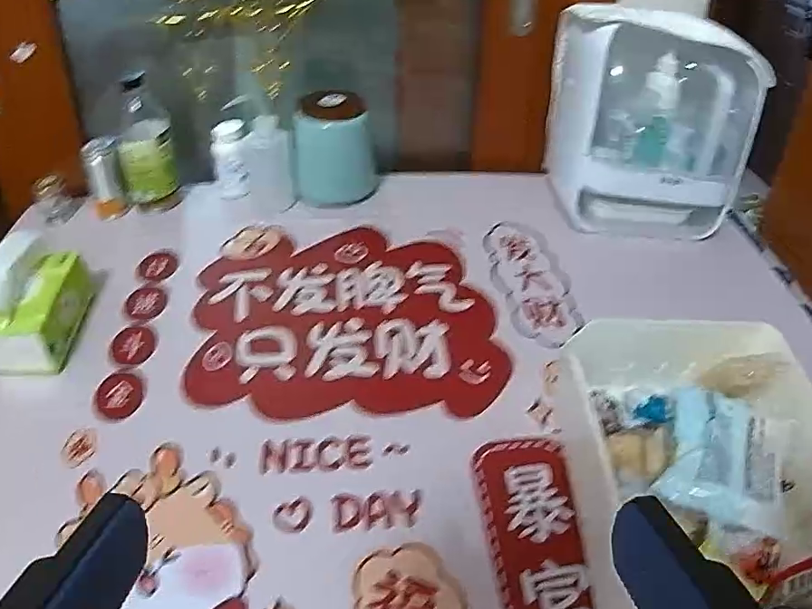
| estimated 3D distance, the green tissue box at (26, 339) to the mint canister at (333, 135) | 42.9 centimetres |
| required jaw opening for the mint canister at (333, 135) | 9.8 centimetres |
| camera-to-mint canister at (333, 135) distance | 65.8 centimetres |
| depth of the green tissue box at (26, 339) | 48.2 centimetres |
